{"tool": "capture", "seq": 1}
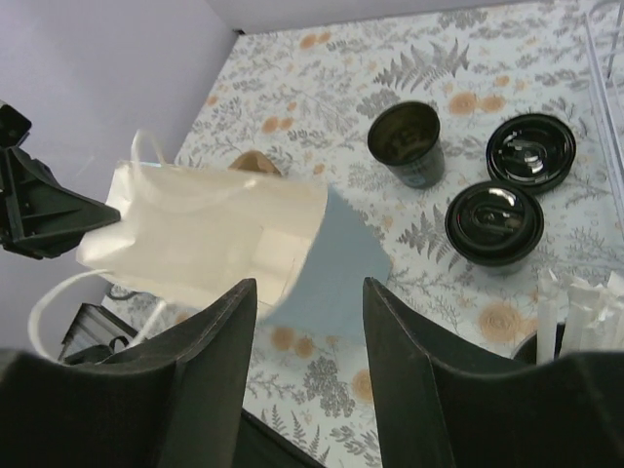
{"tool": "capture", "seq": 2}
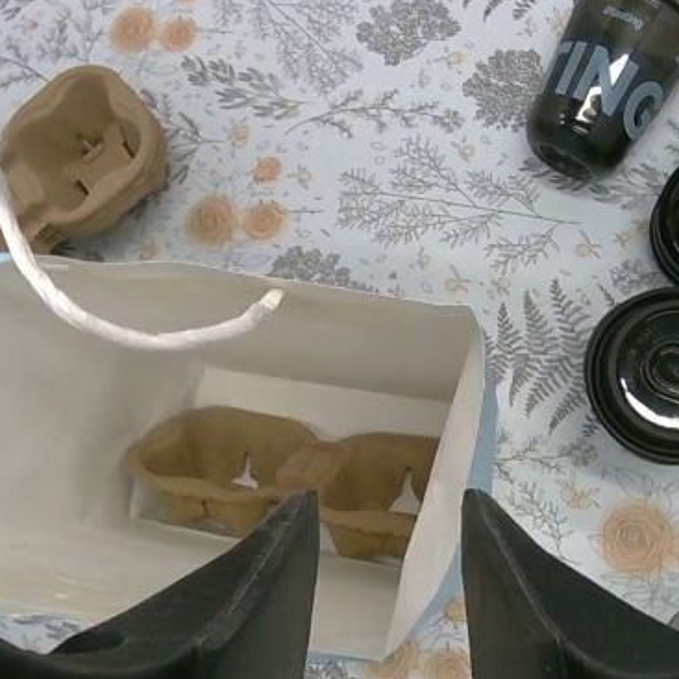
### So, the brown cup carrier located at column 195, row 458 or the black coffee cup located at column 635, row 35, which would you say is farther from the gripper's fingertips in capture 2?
The black coffee cup

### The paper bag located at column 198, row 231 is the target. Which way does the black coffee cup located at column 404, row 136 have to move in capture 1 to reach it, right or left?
Left

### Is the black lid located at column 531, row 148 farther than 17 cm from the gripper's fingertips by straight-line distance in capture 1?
Yes

